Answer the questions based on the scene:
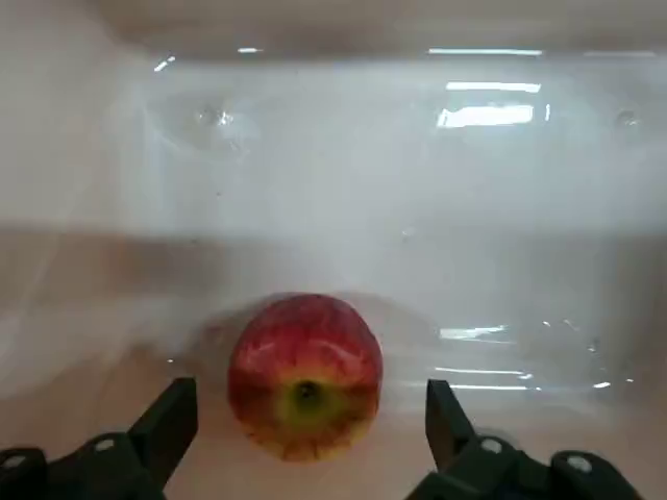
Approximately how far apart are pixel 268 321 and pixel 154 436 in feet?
0.226

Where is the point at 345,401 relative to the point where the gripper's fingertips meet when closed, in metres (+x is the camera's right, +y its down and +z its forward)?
(0.012, 0.008, 0.006)

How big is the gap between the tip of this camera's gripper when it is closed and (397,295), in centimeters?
7.6

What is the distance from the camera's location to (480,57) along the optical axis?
0.190m

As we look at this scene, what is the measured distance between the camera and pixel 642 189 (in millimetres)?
198

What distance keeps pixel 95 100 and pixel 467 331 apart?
225mm

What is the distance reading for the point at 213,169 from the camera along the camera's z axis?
204 millimetres

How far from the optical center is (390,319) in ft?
0.708

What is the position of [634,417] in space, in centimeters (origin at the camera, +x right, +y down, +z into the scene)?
(16.3, 8.8, 21.9)

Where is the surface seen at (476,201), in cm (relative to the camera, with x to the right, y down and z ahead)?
(7.1, -2.7, 20.3)

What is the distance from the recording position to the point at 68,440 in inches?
9.35

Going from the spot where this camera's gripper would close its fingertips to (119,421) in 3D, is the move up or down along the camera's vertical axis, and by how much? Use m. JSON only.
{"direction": "down", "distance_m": 0.046}

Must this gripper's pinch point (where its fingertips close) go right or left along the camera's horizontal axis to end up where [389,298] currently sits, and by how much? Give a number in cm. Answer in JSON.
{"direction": "right", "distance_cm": 3.7}

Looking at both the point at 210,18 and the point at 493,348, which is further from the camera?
the point at 493,348

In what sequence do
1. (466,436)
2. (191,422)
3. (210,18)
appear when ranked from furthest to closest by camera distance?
(210,18) → (191,422) → (466,436)

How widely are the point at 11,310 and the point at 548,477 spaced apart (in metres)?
0.266

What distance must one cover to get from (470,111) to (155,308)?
0.192 meters

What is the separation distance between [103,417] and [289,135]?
19.3 cm

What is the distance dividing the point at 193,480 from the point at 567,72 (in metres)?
0.299

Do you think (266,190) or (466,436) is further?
(266,190)

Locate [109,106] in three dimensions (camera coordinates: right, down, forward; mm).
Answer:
(-113, -75, 201)

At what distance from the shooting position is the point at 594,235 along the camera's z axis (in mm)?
203

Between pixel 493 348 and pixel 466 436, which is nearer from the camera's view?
pixel 466 436

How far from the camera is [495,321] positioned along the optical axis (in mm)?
214

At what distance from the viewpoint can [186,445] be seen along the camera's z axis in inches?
5.16

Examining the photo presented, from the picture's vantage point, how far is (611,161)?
19.6cm

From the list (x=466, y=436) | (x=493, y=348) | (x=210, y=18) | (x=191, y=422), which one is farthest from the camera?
(x=493, y=348)
